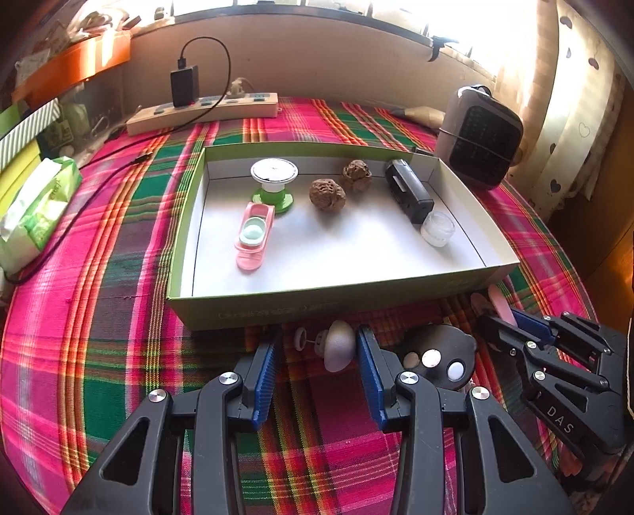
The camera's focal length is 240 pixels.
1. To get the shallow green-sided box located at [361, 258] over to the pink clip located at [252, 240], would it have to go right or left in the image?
left
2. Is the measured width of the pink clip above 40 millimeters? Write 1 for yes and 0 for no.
0
